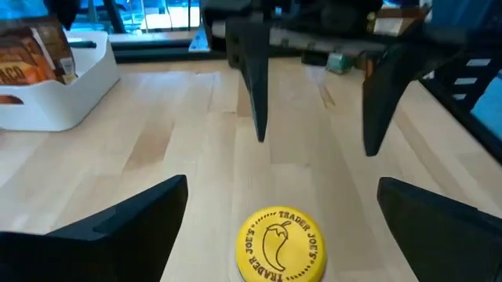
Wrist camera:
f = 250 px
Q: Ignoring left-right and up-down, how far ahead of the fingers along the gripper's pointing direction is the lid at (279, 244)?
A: 10 mm.
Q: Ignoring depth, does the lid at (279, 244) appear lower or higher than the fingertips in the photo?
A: Lower.
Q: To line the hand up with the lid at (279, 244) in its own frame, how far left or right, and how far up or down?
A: 4 mm right, then 40 mm down.
